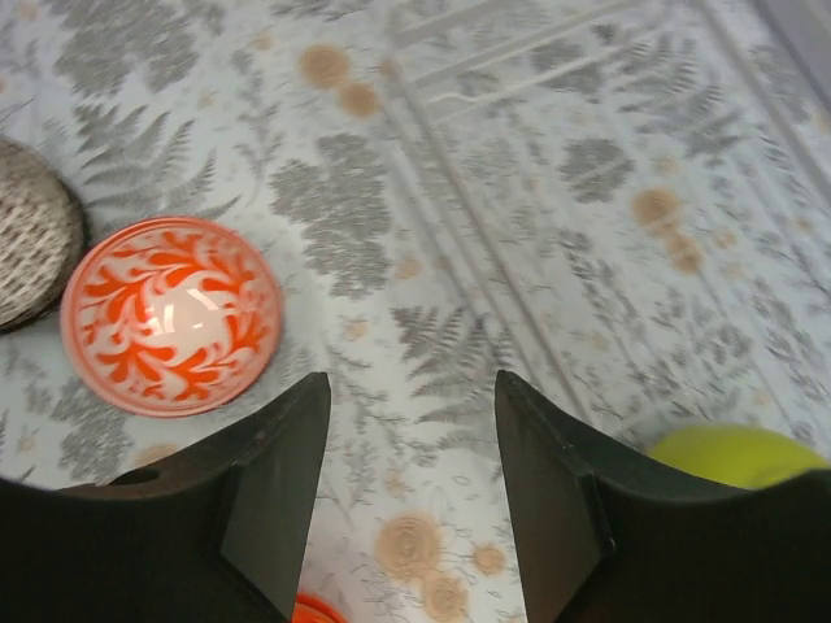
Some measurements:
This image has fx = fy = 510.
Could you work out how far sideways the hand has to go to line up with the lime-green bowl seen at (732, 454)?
Looks like 0.175 m to the right.
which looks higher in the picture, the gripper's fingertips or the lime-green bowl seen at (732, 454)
In the picture, the gripper's fingertips appear higher than the lime-green bowl seen at (732, 454).
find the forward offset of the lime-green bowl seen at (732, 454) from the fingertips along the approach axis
That'd be 0.039 m.
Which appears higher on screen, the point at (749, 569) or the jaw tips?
The jaw tips are higher in the picture.
